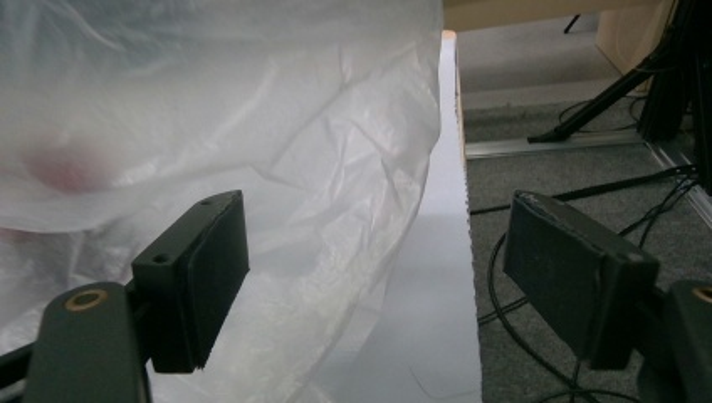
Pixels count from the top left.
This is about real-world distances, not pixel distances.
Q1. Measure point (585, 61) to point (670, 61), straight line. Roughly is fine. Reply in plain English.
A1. Straight line: 72 centimeters.

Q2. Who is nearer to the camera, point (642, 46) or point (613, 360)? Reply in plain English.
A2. The nearer one is point (613, 360).

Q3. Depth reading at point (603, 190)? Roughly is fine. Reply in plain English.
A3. It's 114 centimeters away.

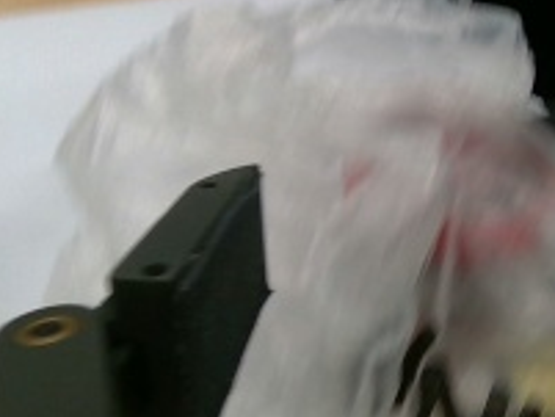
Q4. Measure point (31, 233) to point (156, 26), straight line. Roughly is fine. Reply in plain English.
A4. Straight line: 20 centimeters.

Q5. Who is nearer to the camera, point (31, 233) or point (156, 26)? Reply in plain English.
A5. The nearer one is point (31, 233).

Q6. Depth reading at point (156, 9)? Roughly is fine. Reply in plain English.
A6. It's 43 centimeters away.

